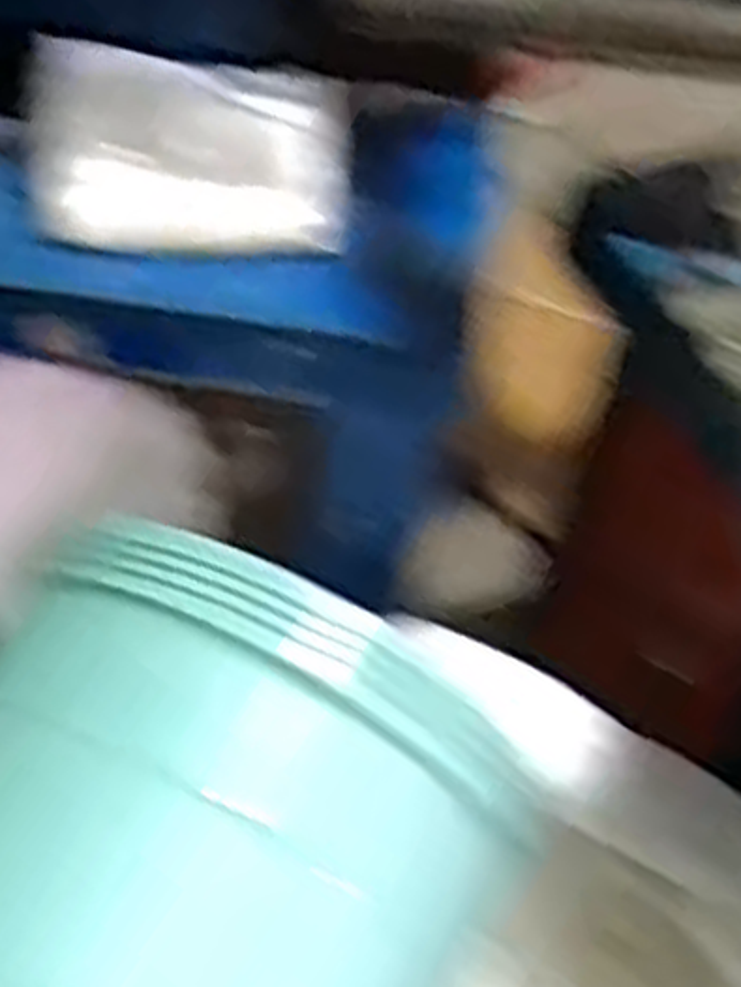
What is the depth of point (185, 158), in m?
0.579
